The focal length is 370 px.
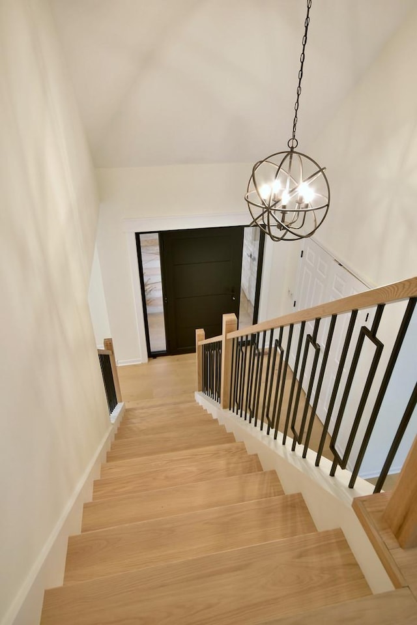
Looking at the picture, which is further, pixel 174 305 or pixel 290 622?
pixel 174 305

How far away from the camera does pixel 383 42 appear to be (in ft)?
8.91

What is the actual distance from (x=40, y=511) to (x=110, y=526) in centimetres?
56

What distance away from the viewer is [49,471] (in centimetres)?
152

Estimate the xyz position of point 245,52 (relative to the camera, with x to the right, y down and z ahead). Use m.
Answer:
(0.28, -1.92, 2.76)

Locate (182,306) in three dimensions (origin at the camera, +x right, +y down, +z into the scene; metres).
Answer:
(-0.36, -0.08, 5.20)

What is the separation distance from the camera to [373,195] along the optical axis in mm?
2975

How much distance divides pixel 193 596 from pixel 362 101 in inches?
136

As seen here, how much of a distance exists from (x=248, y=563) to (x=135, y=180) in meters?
3.77

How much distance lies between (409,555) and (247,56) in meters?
3.14

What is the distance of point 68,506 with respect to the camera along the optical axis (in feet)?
5.62

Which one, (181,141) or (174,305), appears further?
(174,305)

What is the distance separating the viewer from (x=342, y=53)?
9.32 feet

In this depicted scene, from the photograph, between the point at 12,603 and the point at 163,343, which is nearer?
the point at 12,603

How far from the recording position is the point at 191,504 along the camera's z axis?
1889 mm

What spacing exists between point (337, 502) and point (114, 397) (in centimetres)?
290

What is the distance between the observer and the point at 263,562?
1.25 metres

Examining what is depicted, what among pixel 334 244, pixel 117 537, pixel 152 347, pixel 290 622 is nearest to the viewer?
pixel 290 622

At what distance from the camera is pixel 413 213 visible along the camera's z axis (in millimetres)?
2541

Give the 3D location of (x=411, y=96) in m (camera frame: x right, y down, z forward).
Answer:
(1.37, -1.45, 2.51)

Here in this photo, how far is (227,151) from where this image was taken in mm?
3971

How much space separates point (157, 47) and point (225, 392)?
2640 mm

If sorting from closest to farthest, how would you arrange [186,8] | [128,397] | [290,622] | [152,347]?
1. [290,622]
2. [186,8]
3. [128,397]
4. [152,347]
